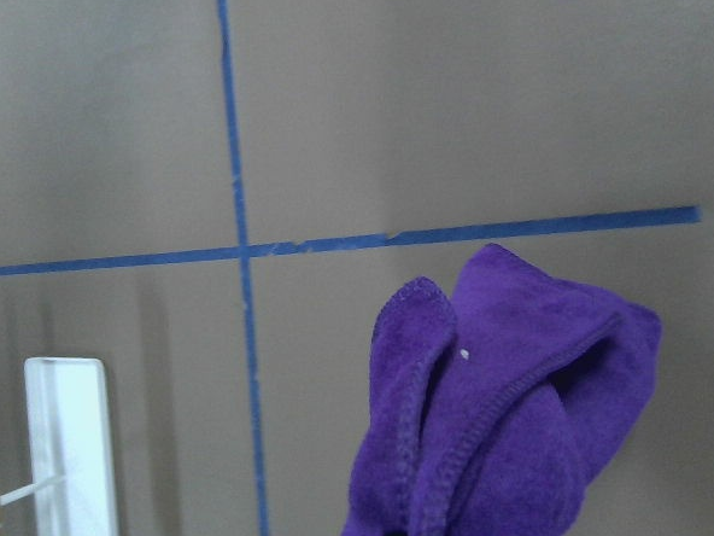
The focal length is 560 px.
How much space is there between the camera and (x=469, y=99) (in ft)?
1.226

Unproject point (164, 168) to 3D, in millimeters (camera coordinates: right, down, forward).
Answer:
(-171, -89, 498)

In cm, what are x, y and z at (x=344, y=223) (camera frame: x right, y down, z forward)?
(-1.0, -3.3, 42.0)

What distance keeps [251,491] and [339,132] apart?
303mm

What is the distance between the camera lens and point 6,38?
0.592m

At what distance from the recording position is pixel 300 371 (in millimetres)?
442

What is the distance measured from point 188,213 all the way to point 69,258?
161 millimetres

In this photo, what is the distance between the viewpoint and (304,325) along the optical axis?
44.0 centimetres

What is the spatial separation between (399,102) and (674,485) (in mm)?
302

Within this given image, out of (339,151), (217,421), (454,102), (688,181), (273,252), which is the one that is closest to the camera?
(688,181)

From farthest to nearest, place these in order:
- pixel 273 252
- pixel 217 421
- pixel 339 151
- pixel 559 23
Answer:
1. pixel 217 421
2. pixel 273 252
3. pixel 339 151
4. pixel 559 23

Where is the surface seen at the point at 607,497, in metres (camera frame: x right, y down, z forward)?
(0.155, 0.143, 0.344)

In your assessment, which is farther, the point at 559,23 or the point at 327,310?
the point at 327,310

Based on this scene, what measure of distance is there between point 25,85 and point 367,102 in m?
0.396

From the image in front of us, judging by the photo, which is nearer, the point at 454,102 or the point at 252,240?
the point at 454,102

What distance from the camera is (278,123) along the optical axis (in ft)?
1.456

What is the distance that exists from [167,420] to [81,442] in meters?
0.117

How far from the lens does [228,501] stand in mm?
479

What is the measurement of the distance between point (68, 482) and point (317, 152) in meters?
0.426

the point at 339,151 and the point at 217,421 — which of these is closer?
the point at 339,151

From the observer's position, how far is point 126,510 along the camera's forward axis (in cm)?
53.6

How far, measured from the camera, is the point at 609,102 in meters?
0.335

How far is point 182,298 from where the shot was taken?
1.622 feet
